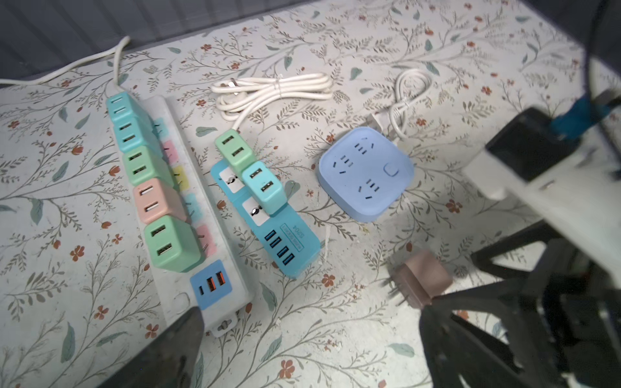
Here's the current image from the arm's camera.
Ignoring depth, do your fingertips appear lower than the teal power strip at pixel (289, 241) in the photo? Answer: yes
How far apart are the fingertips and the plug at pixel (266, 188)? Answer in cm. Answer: 13.3 cm
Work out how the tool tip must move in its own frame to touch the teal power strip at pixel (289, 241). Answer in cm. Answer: left by 2.0 cm, then down by 5.9 cm, then forward by 12.5 cm
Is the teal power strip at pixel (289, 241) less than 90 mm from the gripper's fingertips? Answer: no
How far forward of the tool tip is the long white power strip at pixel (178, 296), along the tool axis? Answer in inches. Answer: 3.5 in
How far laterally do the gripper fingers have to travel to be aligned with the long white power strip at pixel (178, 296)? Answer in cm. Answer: left by 12.8 cm
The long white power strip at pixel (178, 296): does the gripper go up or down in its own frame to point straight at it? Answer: down
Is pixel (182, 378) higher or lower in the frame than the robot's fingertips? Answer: lower
